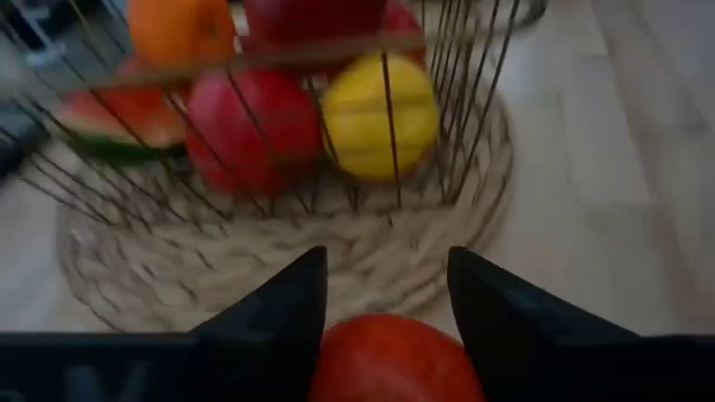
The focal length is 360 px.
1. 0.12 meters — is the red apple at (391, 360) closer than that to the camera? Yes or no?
Yes.
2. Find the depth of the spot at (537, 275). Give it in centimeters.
20.6
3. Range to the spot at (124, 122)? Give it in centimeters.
21.6
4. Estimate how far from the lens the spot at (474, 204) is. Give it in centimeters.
23.2
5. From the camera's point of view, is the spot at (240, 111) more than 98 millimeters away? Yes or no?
Yes.
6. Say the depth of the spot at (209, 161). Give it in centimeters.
20.8
